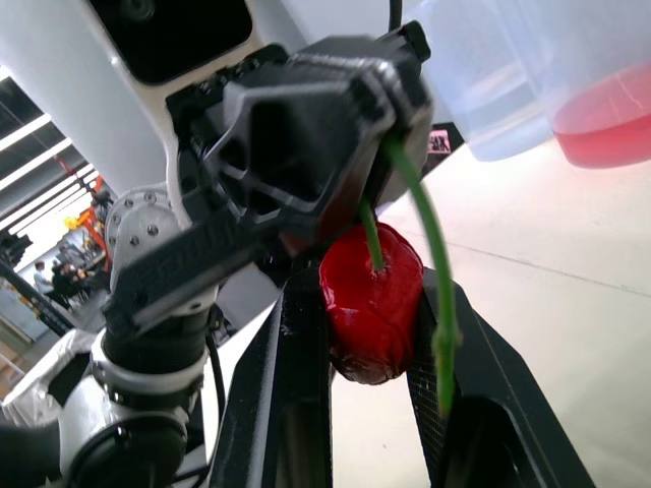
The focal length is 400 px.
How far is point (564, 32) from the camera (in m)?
0.403
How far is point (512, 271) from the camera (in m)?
0.402
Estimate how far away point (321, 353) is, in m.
0.061
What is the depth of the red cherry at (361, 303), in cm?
7.0
